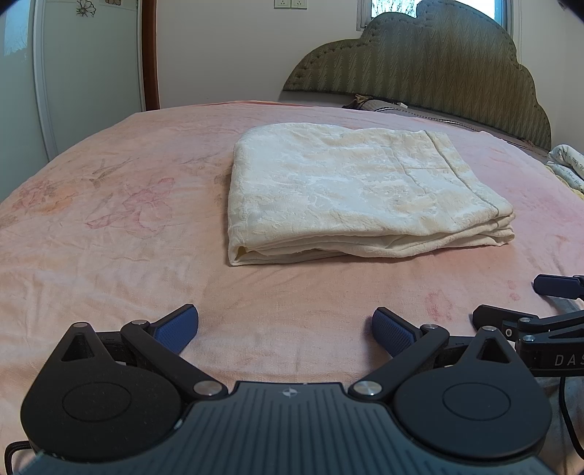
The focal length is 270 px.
Find which of the surface at (118, 46) and the pink bedspread near (110, 227) lies farther from the camera.
Answer: the surface at (118, 46)
Compute the depth of the surface at (345, 323) in camera coordinates. No need to be exact.
Answer: 14 centimetres
Judging by depth only, is the green padded headboard near (438, 62) nearer to the viewer than the surface at (412, 172)?
Answer: no
What's the range from the camera to the surface at (325, 224)? No need to be exact.
Answer: 17 centimetres
Tell which is farther away: the surface at (360, 306) or the surface at (213, 452).
Answer: the surface at (360, 306)
Let me know the depth of the surface at (514, 334). No need to be exact.
Answer: 10 centimetres
In the actual world, the pink bedspread near (110, 227) is how far from the green padded headboard near (438, 62)? No need to be exact.
Answer: 183 centimetres
